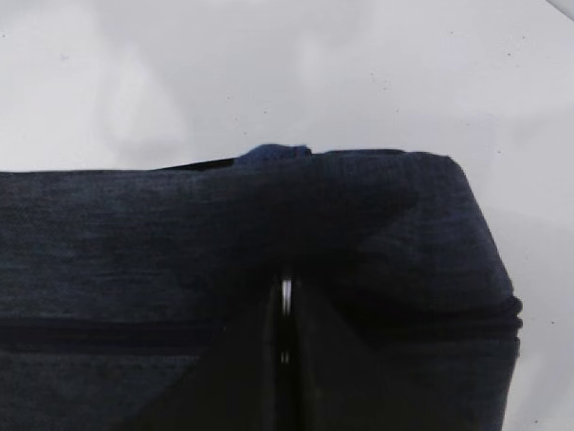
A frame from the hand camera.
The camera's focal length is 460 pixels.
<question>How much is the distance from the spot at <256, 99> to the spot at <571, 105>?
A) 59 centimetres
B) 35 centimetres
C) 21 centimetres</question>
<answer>C) 21 centimetres</answer>
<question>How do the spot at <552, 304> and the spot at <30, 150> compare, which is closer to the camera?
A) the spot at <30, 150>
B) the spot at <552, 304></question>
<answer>B) the spot at <552, 304></answer>
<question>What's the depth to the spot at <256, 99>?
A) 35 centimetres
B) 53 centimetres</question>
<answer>A) 35 centimetres</answer>
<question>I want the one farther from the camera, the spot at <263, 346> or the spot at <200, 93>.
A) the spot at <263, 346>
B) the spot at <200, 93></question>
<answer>B) the spot at <200, 93></answer>
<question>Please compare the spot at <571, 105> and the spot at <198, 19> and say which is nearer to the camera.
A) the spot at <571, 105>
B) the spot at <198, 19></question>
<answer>A) the spot at <571, 105></answer>
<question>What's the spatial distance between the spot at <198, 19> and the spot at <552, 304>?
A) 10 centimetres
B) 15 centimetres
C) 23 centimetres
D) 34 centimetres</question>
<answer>D) 34 centimetres</answer>
